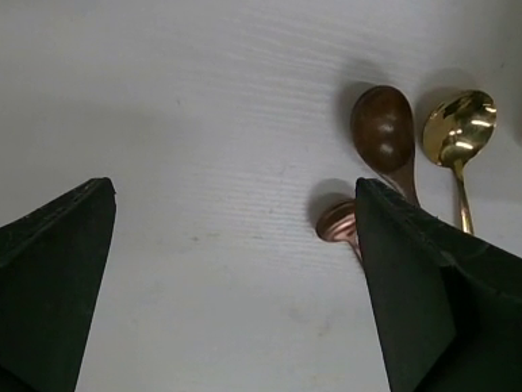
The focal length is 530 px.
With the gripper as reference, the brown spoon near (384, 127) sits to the right.
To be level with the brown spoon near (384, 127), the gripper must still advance 0.07 m.
